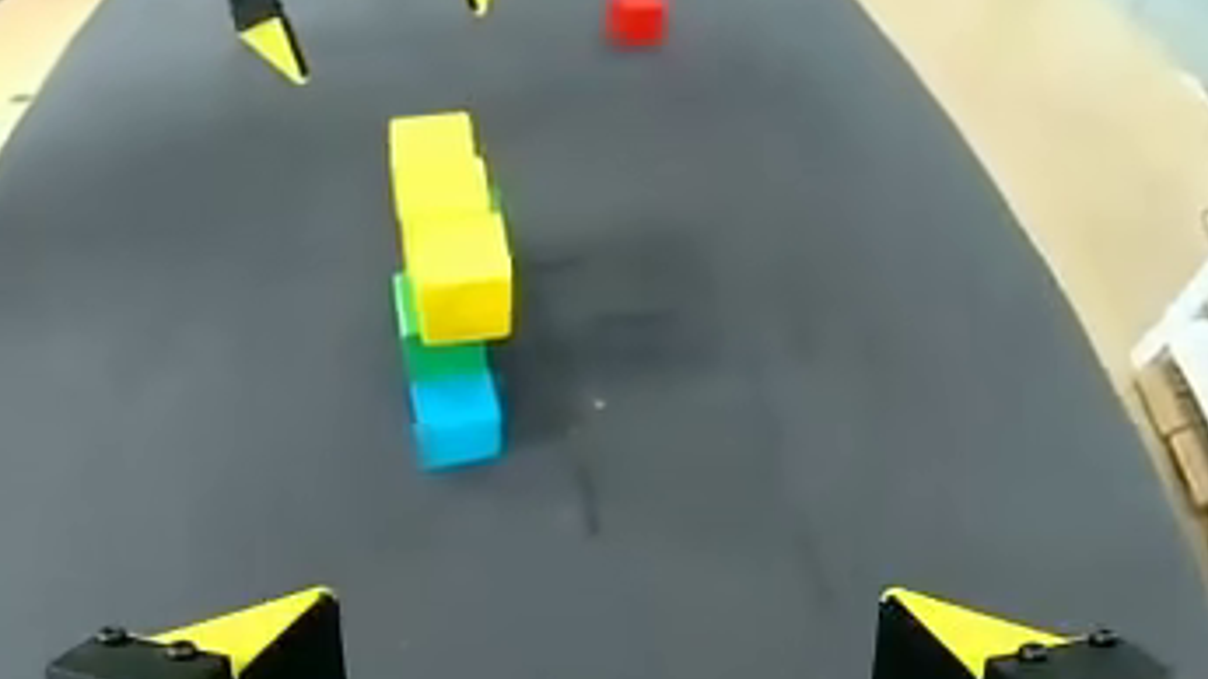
Suppose the picture is mirrored left-to-right. Is the yellow cube seen at (453,253) then to the left or right of the red cube seen at (639,8)?
=> right
Would shifting the yellow cube seen at (453,253) a little to the left in the picture bring it closer to the red cube seen at (639,8) there?
=> no
